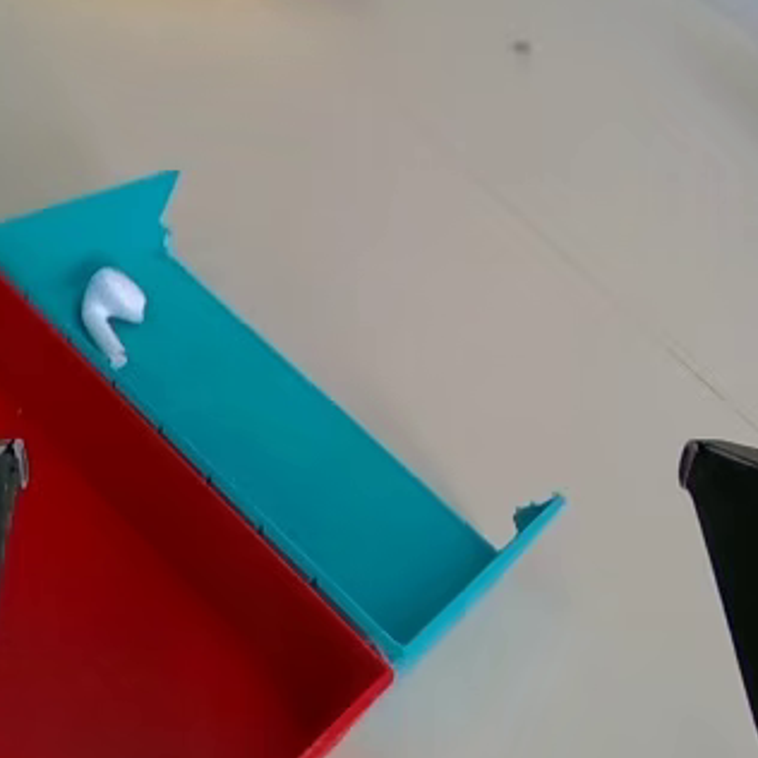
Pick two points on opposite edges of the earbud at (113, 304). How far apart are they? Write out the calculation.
Physical size ~ 2.2 cm
Endpoints: (98, 343), (125, 277)
Size in the image = sqrt((125 - 98)**2 + (343 - 277)**2) = 71 px
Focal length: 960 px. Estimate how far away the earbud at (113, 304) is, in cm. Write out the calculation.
Depth = focal length * physical size / size in the image = 960 * 2.2 / 71 = 29.7 cm
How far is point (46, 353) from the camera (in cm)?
24.0
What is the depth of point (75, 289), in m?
0.285
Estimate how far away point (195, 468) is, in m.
0.225
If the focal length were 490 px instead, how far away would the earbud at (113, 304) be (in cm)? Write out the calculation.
Depth = focal length * physical size / size in the image = 490 * 2.2 / 71 = 15.2 cm
